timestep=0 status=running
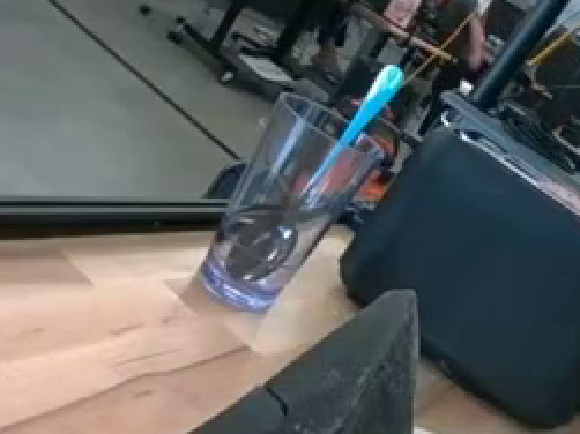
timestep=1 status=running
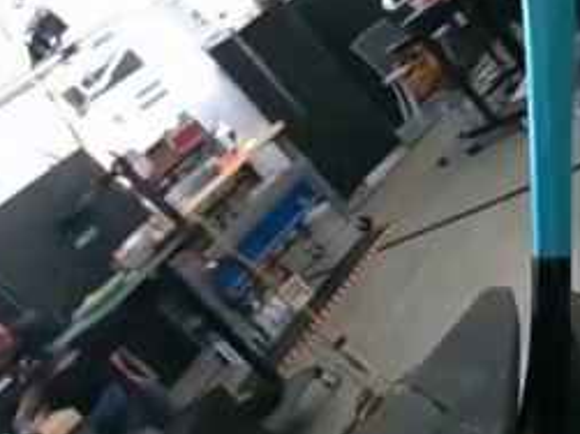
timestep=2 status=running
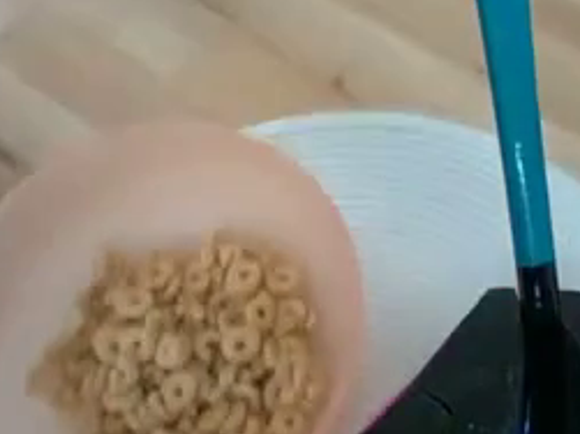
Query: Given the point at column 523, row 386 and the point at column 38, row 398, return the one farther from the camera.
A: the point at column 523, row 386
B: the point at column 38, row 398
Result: B
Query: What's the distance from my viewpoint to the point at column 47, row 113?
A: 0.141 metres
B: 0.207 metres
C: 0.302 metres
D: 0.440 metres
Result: D
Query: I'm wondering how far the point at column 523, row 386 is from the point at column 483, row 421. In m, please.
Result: 0.014 metres.
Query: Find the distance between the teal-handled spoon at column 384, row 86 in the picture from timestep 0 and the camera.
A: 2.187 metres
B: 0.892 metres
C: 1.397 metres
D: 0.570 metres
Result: D
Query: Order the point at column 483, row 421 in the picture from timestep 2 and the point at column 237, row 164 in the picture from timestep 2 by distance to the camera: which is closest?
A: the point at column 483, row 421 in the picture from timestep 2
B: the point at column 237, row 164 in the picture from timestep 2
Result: A
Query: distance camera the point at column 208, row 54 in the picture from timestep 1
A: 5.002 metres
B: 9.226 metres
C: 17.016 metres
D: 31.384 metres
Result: A
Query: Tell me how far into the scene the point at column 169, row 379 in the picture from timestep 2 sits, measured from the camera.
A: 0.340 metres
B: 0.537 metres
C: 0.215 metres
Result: A
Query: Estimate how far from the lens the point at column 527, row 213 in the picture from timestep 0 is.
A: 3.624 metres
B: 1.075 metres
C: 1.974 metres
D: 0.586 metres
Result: D
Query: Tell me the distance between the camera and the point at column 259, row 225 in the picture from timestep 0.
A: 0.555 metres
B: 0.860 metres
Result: A
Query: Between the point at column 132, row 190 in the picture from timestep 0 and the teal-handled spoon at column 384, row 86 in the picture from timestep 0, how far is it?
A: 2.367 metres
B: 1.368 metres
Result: A
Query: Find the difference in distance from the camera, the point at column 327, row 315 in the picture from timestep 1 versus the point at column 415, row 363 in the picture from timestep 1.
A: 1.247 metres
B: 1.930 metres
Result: A
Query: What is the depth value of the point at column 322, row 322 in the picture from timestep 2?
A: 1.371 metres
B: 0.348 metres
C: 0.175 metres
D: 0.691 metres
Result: B
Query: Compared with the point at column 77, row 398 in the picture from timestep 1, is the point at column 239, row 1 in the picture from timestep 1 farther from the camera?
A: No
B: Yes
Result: B
